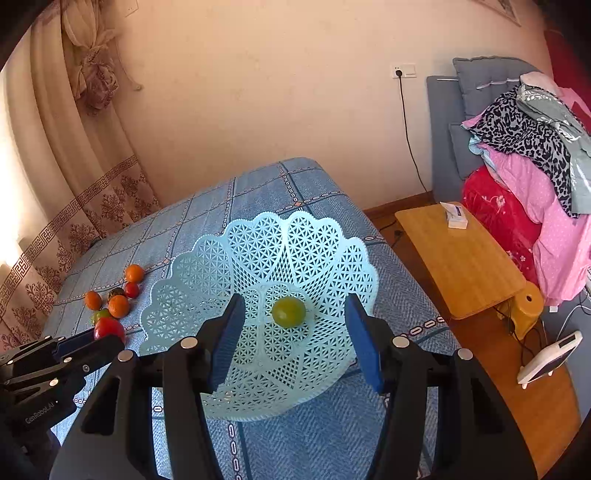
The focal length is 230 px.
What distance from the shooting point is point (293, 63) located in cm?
85.7

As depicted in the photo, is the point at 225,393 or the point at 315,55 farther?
the point at 315,55

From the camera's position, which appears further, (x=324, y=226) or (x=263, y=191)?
(x=263, y=191)

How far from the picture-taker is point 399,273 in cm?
21.8

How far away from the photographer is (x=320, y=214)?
331 millimetres

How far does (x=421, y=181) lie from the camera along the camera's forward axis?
132.6 centimetres

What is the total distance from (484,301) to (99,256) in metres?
1.186

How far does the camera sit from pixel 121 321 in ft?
0.898

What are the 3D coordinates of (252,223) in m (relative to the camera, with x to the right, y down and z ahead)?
(-0.048, -0.022, 0.265)

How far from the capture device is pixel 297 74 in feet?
2.931

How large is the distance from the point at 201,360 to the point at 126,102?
1.366m

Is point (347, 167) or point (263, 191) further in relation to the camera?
point (347, 167)

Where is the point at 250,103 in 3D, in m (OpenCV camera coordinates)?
(-0.207, -0.681, 0.958)

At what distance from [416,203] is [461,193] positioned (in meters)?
0.362

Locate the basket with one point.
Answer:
[207, 258]

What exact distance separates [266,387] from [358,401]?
0.071m

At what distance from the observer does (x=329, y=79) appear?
922 millimetres

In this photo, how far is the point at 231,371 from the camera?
175 mm
